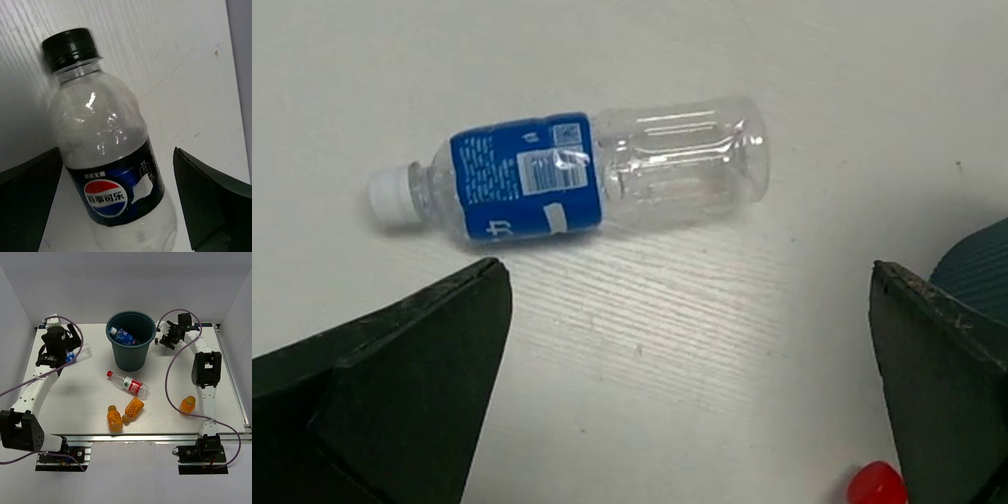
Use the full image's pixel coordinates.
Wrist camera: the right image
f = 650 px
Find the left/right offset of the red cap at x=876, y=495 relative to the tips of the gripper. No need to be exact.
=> 9 cm right
